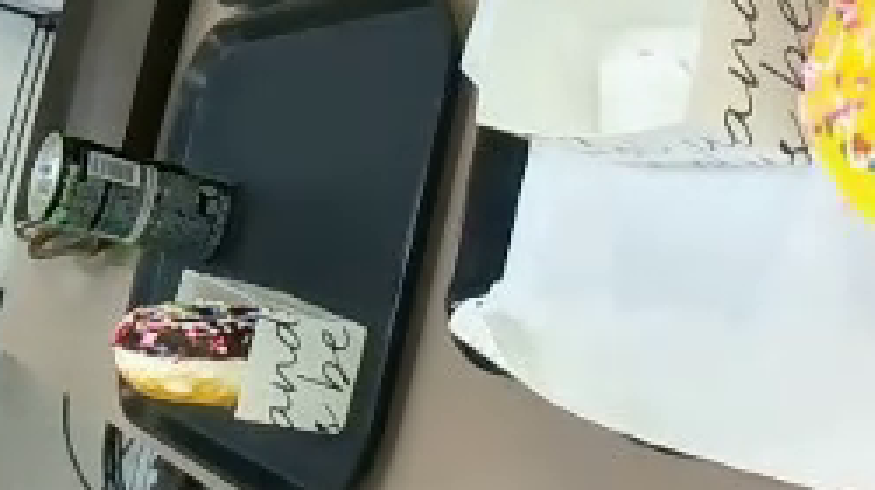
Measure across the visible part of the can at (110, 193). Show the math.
True size ~ 12.1 cm
Edge pixels: (28, 177), (230, 218)
Size in pixels = sqrt((230 - 28)**2 + (218 - 177)**2) = 206 px
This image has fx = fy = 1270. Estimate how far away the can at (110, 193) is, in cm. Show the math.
Distance from the camera = focal length * true size / size in pixels = 1270 * 12.1 / 206 = 74.6 cm
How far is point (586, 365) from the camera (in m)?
0.411
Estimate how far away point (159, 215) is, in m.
0.727
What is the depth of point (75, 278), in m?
0.988
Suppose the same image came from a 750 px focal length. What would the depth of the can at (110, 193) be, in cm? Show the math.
Distance from the camera = focal length * true size / size in pixels = 750 * 12.1 / 206 = 44.1 cm
